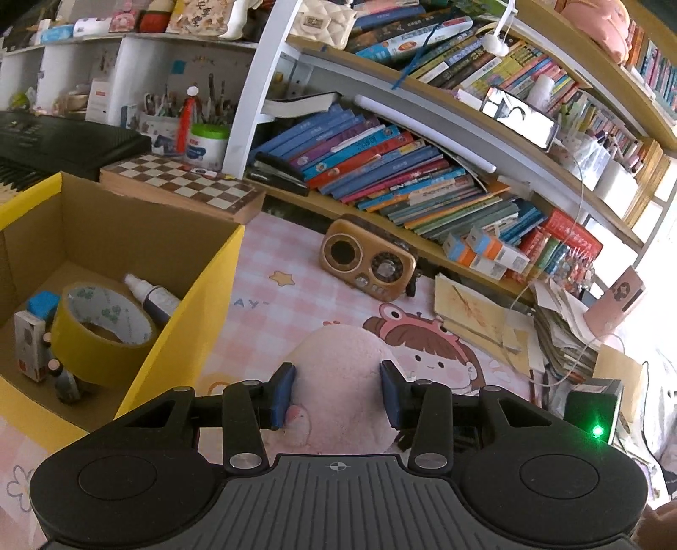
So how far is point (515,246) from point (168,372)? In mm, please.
707 mm

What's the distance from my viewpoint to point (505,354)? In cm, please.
46.9 cm

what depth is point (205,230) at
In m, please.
0.258 m

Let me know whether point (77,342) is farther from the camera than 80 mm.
yes

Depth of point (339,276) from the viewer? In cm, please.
46.4 cm

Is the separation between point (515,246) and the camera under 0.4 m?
no

